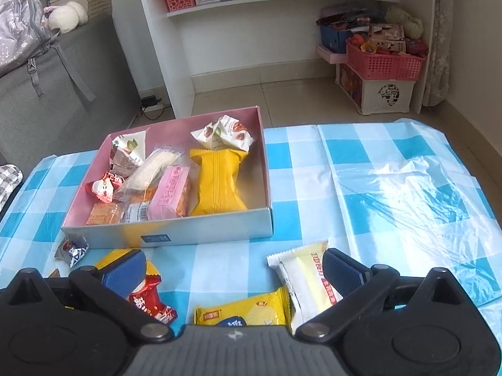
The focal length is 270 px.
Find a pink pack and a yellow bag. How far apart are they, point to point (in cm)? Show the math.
Pink pack: pixel (168, 204), depth ≈ 29.3 cm
Yellow bag: pixel (217, 185), depth ≈ 28.6 cm
Difference in the image plane ≈ 5.8 cm
Depth difference = 29.3 − 28.6 = 0.7 cm
Distance = √(difference in the image plane² + depth difference²) = √(5.8² + 0.7²) = 5.8 cm
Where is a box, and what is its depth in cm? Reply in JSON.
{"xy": [249, 223], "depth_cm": 26.3}
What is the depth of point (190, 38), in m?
1.086
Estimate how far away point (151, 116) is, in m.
1.171
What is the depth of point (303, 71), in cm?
120.8
